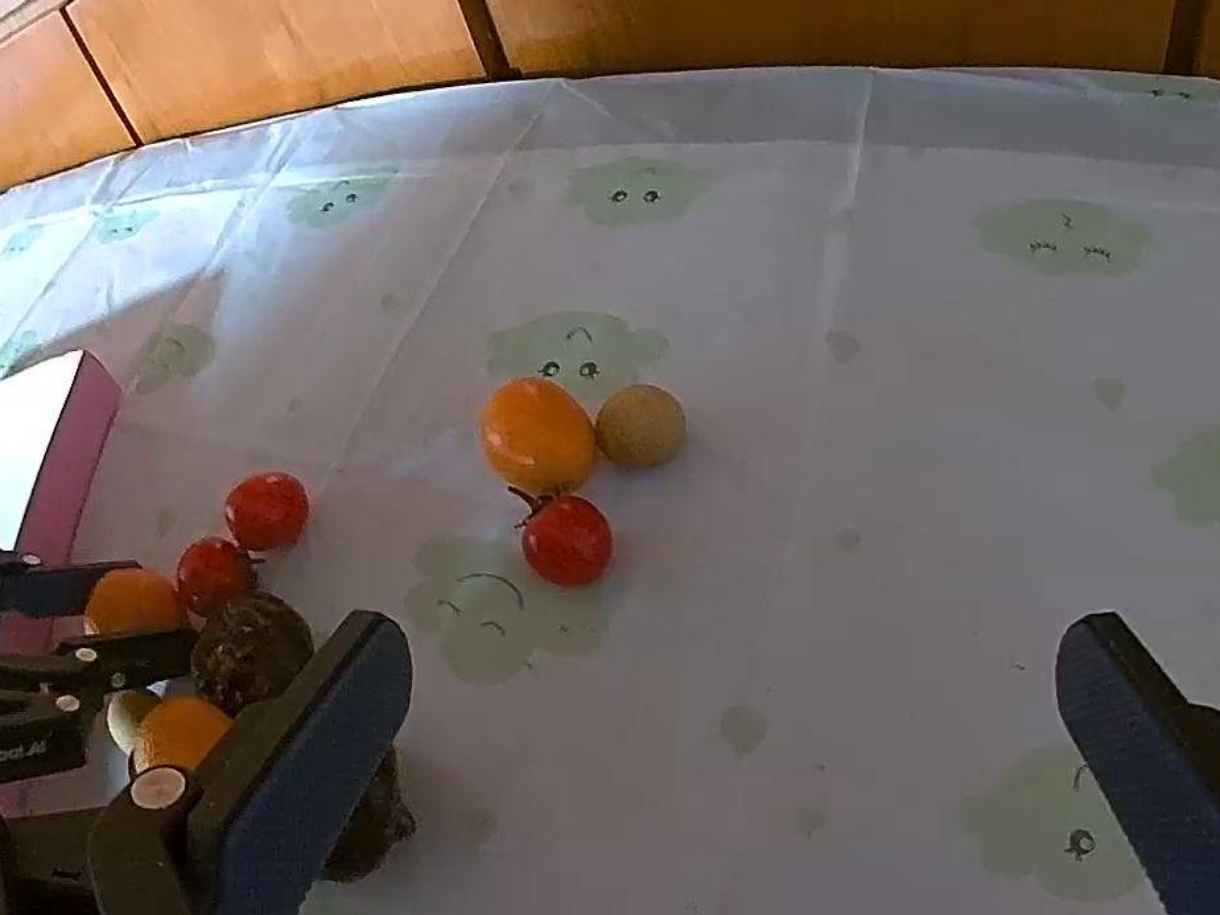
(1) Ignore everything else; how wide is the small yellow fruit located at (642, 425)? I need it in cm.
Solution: Width-wise, the small yellow fruit located at (642, 425) comes in at 2.7cm.
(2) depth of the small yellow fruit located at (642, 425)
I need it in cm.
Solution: The small yellow fruit located at (642, 425) has a depth from the camera of 24.2cm.
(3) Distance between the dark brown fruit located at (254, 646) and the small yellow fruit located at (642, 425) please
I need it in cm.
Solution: distance from the dark brown fruit located at (254, 646) to the small yellow fruit located at (642, 425) is roughly 13.7cm
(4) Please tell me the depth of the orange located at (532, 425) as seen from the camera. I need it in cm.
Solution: The picture puts the orange located at (532, 425) at a depth of 23.6cm.
